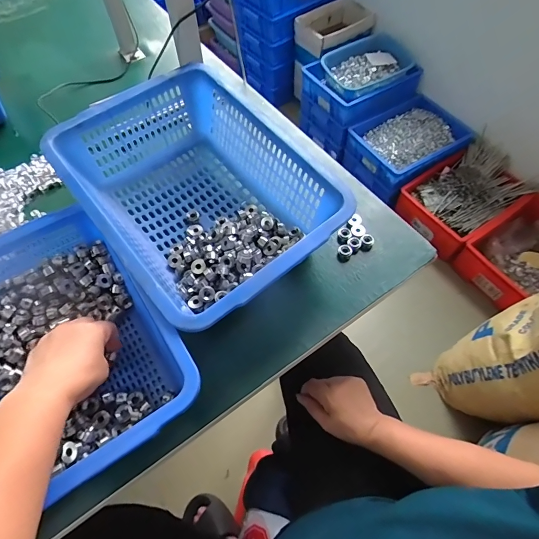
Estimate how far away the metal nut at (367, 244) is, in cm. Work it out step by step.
Edges: (367, 233), (367, 251)
True size ≈ 2.6 cm
Apparent size = 251 - 233 = 18 px
Focal length ≈ 370 px
Distance = focal length * true size / apparent size = 370 * 2.6 / 18 = 53.4 cm
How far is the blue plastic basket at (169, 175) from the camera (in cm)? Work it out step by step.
Edges: (126, 89), (274, 282)
True size ≈ 33.7 cm
Apparent size = sqrt((274 - 126)^2 + (282 - 89)^2) = 243 px
Distance = focal length * true size / apparent size = 370 * 33.7 / 243 = 51.3 cm
